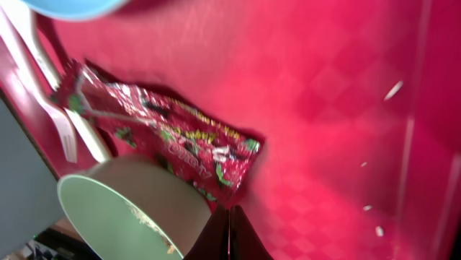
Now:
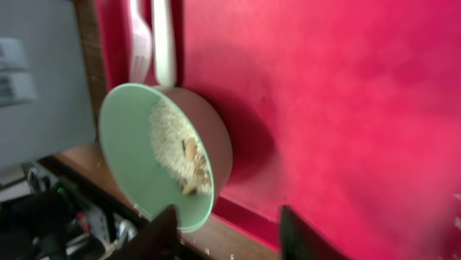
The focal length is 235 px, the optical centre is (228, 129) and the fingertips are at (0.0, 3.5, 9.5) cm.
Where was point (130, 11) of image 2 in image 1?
[39, 102]
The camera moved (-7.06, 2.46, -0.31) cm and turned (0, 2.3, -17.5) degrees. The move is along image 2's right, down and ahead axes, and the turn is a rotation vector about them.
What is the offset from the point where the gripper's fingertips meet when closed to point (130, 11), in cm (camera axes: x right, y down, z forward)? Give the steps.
In image 1: (39, 102)
Lens distortion: small
With the camera's turn undone = (39, 102) rotated by (0, -2.3, 17.5) degrees = (41, 42)
Shift in x = 41 - 130 = -89 px
Pixels from centre = 41 - 228 = -187 px
Depth = (focal length * move right - pixels from centre * move ahead) / shift = (235 * (-7.06) - (-187) * (-0.31)) / (-89) = (-1659.1 - 57.97) / (-89) = -1717.07 / (-89) = 19.3 cm
Right of the camera = (x - centre x) * depth / focal length = (130 - 228) * 19.3 / 235 = -8.0 cm
Down from the camera = (y - centre y) * depth / focal length = (11 - 129) * 19.3 / 235 = -9.7 cm
Offset = (right, down, depth) - fingertips = (-8.0, -9.7, 19.3) - (0.0, 3.5, 9.5) = (-8.0, -13.2, 9.8) cm
Would the fingertips close on that exact spot? no
